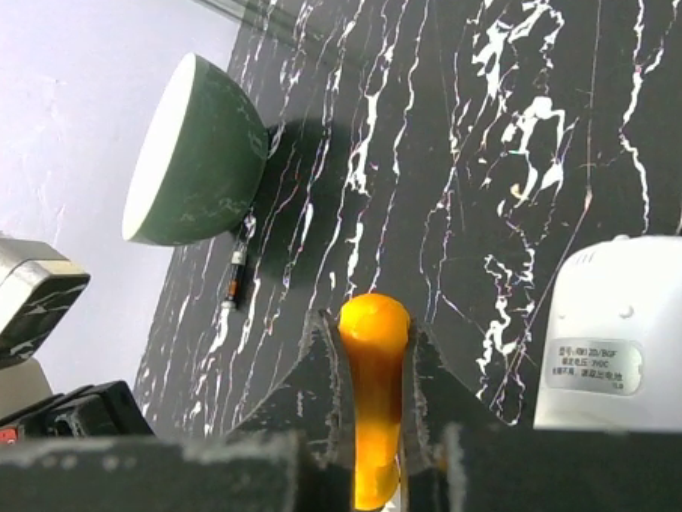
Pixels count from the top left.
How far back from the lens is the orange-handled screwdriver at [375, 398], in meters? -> About 0.121 m
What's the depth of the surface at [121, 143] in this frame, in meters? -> About 0.689 m
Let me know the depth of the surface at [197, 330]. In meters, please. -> About 0.500 m
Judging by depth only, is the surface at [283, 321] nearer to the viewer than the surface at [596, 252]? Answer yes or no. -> No
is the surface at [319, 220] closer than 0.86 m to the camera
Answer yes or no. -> Yes
